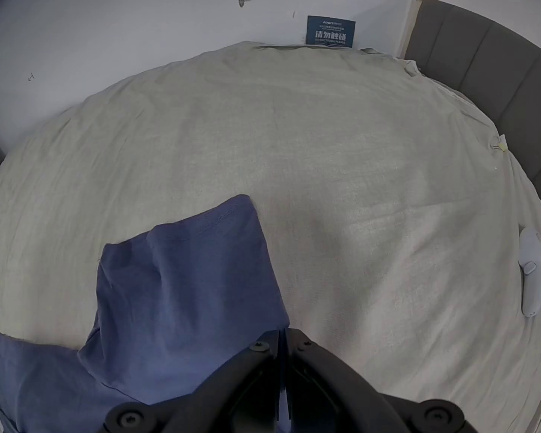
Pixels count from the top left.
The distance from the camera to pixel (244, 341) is 13.6 cm.
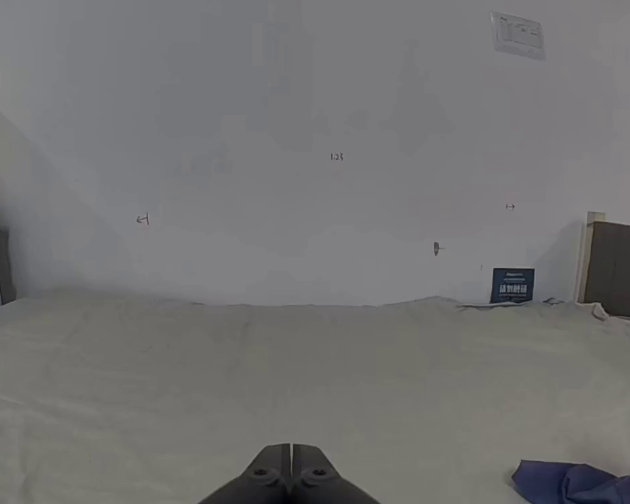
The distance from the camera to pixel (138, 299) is 111.8 cm.
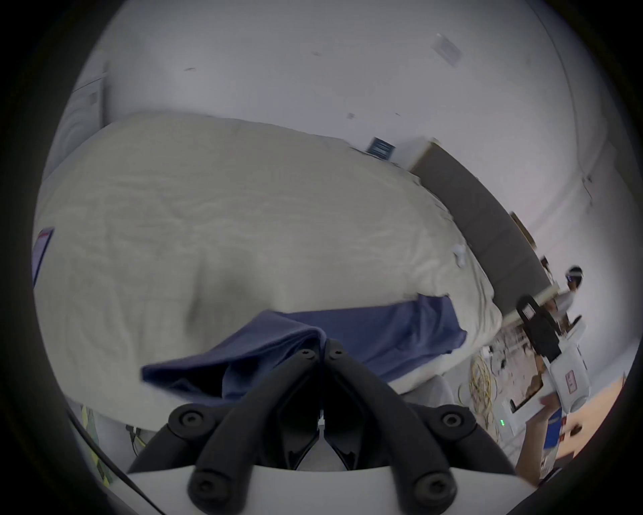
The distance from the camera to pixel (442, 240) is 69.9 cm.
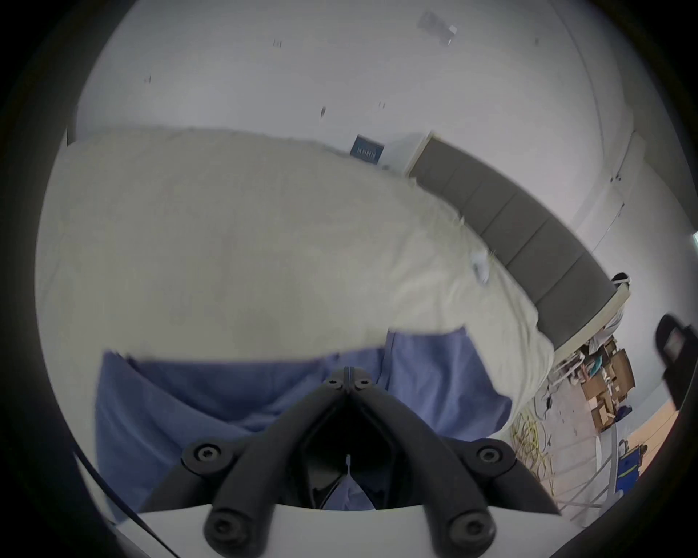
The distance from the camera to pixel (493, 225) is 60.9 cm.
